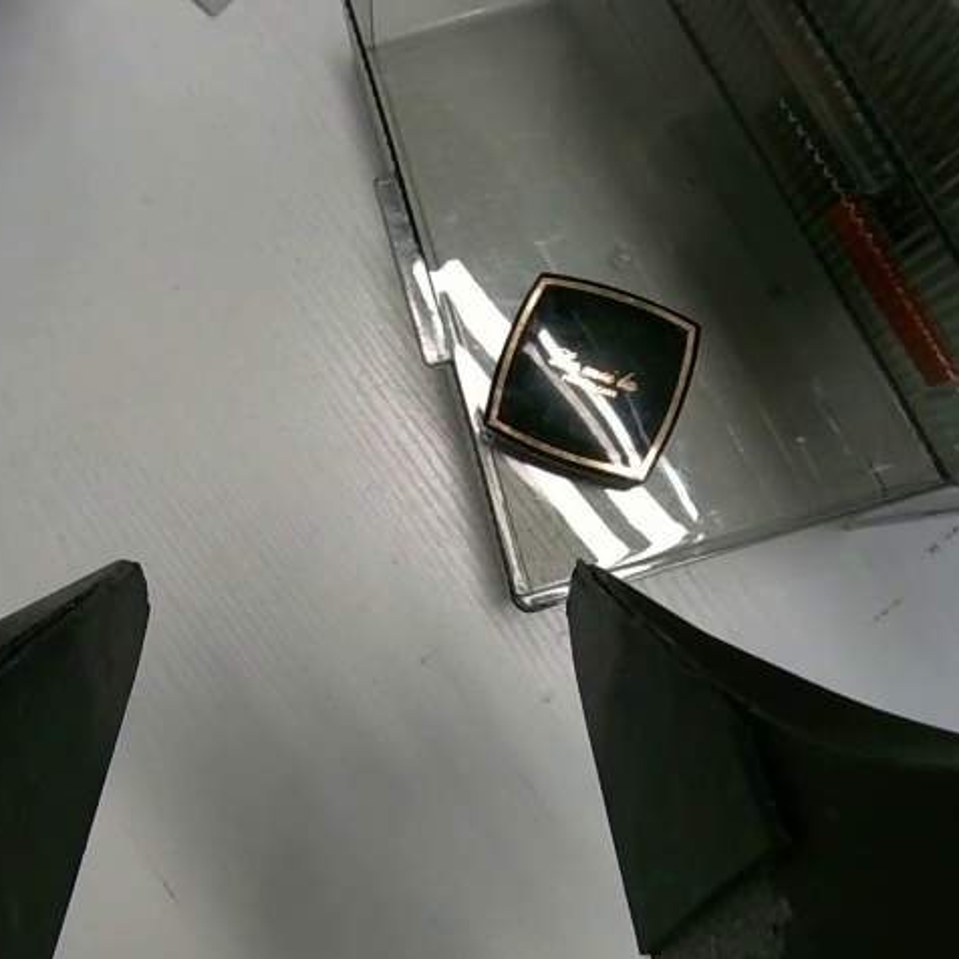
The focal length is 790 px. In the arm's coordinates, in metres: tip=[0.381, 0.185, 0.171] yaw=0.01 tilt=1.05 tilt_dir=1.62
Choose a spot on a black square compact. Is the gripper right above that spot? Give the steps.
Black square compact: pixel (597, 357)
Going straight down, the gripper lands at: (393, 605)
Gap right in the image ≈ 0.074 m
Gap up in the image ≈ 0.088 m
Image right, in the arm's axes = (cos(yaw), sin(yaw)) = (cos(0.01), sin(0.01)) = (1.000, 0.010)
Image up, in the arm's axes = (-sin(yaw), cos(yaw)) = (-0.010, 1.000)
Move = gap right × image right + gap up × image up = 0.074 × (1.000, 0.010) + 0.088 × (-0.010, 1.000) = (0.073, 0.089) m
New position = tip + move = (0.381, 0.185) + (0.073, 0.089) = (0.454, 0.274) m
Distance to move = √(0.073² + 0.089²) = 0.115 m
Lined up (within 0.02 m)? 0.115 ≥ 0.02, so no
